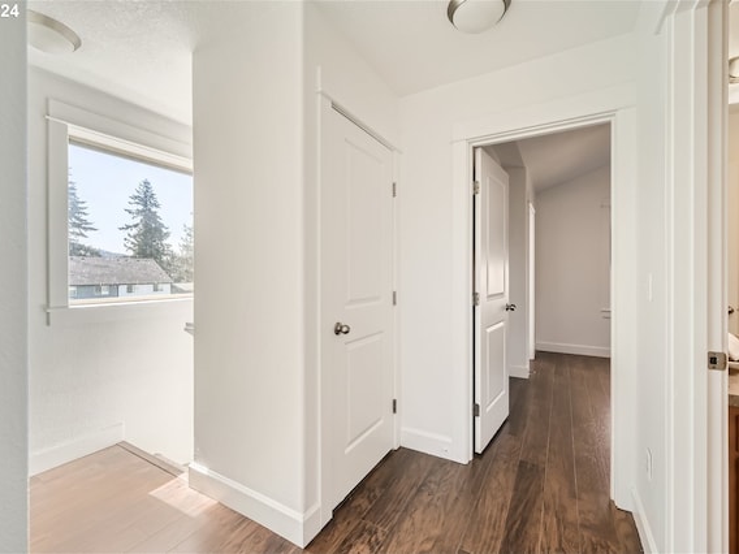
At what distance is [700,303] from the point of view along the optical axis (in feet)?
3.67

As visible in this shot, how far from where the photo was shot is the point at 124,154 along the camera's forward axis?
8.72 ft

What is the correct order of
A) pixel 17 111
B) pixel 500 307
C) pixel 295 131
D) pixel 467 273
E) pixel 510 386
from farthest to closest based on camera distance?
pixel 510 386 > pixel 500 307 > pixel 467 273 > pixel 295 131 > pixel 17 111

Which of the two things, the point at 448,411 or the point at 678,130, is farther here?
the point at 448,411

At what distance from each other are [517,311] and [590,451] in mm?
1929

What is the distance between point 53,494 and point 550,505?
266 centimetres

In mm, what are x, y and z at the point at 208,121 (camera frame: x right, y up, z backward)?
(-863, 839, -1922)

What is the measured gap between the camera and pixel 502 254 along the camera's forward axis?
110 inches

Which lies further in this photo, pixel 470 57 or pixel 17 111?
pixel 470 57

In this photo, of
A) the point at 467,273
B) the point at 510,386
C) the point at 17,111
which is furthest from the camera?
the point at 510,386

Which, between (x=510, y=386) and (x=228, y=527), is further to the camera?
(x=510, y=386)

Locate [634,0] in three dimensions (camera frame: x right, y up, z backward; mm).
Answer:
(1165, 1214, -1528)

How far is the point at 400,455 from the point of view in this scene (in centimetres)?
229

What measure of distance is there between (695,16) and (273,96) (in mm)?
1590

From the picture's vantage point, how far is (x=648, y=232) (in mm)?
1507

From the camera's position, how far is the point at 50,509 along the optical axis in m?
1.84

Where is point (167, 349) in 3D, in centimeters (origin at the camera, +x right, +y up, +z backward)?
(-161, -58, -285)

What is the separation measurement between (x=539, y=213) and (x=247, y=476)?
5222 mm

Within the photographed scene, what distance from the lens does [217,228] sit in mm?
1869

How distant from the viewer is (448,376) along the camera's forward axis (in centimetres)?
224

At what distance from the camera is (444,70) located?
2.09 m

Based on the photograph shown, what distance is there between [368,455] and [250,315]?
3.57 ft

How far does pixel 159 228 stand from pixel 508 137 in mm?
2696
